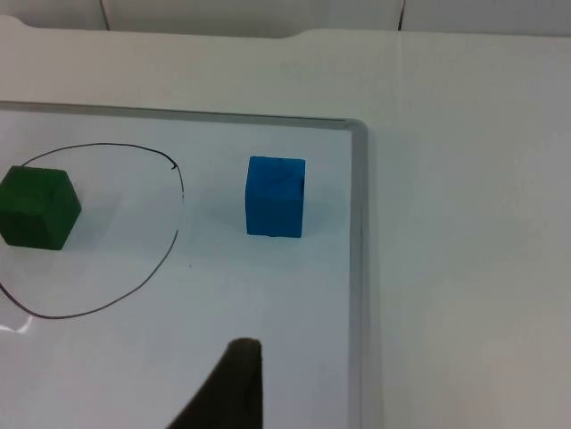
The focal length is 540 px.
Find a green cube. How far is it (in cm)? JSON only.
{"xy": [38, 208], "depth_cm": 43.4}
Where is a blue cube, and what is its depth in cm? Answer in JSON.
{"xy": [275, 197], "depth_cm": 44.2}
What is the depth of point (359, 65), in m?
0.660
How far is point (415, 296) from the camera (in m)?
0.440
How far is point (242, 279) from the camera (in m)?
0.448
